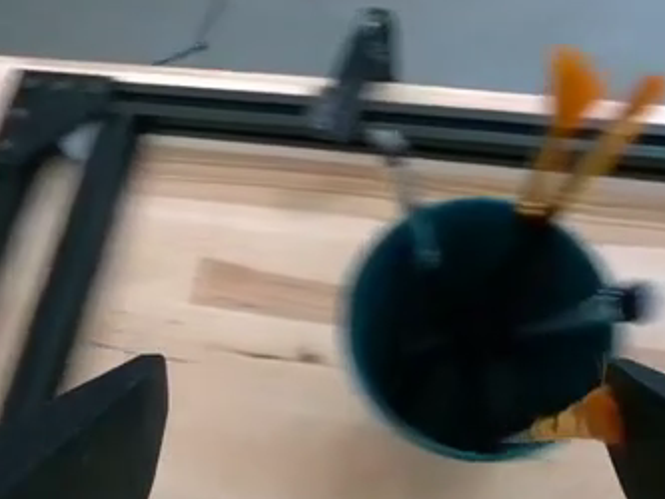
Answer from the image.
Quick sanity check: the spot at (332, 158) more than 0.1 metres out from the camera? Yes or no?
Yes
